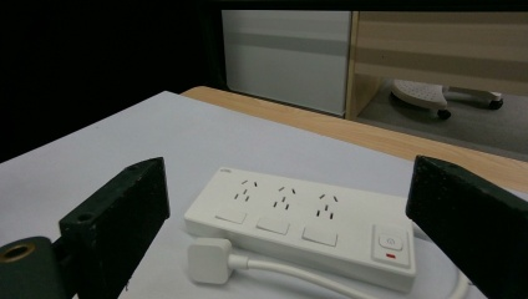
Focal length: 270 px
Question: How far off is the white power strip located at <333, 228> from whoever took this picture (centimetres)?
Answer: 24.5 centimetres

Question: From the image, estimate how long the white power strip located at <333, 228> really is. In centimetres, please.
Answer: 21.0 centimetres

